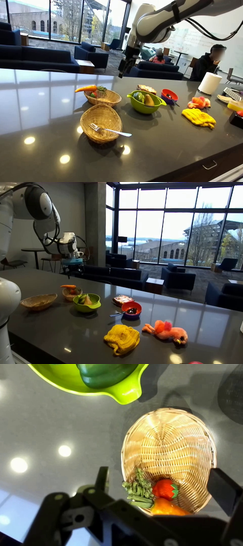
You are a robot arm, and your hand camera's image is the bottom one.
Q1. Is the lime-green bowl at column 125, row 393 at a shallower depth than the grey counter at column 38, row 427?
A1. Yes

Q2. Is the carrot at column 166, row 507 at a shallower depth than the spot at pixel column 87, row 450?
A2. Yes

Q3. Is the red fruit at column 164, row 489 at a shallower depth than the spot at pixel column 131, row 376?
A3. No

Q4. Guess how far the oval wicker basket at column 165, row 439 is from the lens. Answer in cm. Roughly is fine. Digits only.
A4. 35

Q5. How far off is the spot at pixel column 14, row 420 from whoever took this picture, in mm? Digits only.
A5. 369

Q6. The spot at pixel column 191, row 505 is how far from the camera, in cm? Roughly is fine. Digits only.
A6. 37

